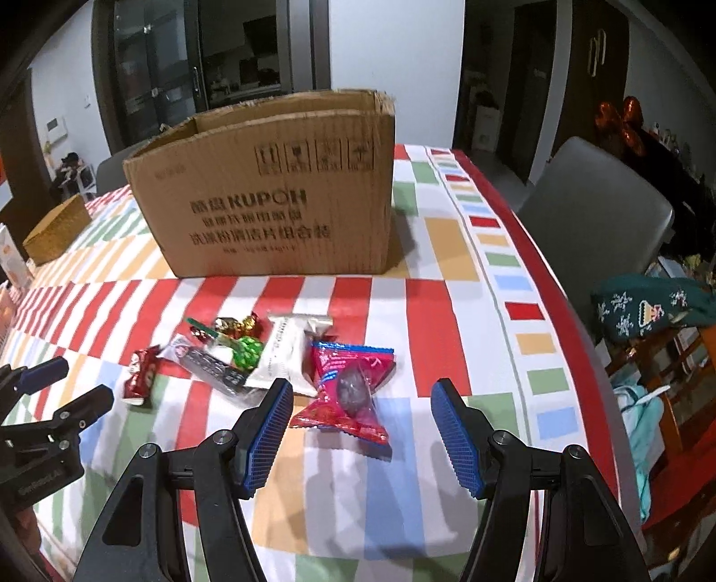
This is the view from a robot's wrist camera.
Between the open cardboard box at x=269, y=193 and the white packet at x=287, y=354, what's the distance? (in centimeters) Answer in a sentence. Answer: That's roughly 11.8cm.
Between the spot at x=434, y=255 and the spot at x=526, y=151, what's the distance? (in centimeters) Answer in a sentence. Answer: That's roughly 284.8cm.
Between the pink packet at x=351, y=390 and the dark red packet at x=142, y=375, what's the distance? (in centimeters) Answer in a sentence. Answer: That's roughly 17.5cm.
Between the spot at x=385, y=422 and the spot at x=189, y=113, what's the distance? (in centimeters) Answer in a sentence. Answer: That's roughly 197.7cm.
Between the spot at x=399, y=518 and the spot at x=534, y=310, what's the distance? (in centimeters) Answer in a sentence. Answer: That's roughly 21.3cm.
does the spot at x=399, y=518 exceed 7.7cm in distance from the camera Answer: yes
